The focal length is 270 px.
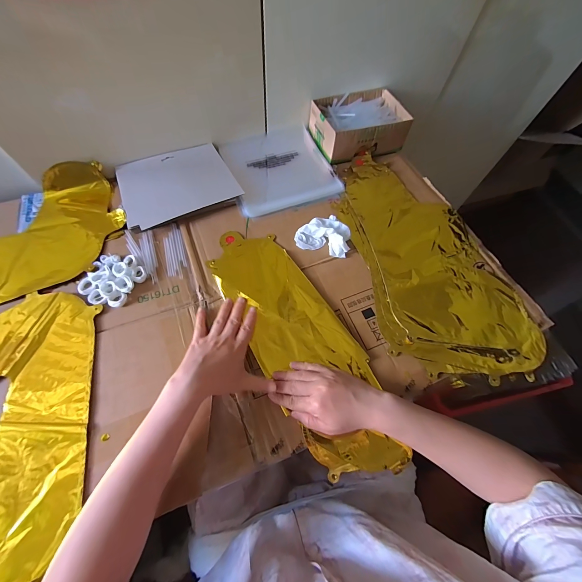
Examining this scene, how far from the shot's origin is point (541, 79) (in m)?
0.849

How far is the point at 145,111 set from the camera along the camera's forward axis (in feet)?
1.890

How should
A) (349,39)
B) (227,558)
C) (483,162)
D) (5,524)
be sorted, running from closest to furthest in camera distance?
(5,524), (227,558), (349,39), (483,162)

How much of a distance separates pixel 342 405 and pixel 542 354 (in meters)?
0.354

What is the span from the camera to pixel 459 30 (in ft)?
1.910

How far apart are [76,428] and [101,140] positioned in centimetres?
53.7

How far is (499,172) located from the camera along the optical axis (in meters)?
1.524

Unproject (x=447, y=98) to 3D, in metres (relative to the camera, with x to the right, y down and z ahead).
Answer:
(0.602, -0.740, 1.050)

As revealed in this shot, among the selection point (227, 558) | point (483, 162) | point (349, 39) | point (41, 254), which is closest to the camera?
point (227, 558)

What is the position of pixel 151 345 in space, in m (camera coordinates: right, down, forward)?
(-0.203, 0.079, 0.397)

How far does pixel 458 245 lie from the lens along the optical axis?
51.8cm

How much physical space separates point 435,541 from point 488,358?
25.6 cm

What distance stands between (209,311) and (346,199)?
0.343 metres

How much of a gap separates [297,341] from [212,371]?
0.437 ft

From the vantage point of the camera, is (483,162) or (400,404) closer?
(400,404)

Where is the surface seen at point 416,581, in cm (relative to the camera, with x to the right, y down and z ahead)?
(11.2, 25.9, 24.3)

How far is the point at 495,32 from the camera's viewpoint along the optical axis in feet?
2.747

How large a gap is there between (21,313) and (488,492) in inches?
26.30

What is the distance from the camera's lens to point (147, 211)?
1.634 ft

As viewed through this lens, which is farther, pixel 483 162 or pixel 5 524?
pixel 483 162

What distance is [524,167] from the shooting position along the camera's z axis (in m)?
1.406

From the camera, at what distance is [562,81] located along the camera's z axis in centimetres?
83.5

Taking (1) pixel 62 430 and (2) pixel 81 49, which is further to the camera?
(2) pixel 81 49
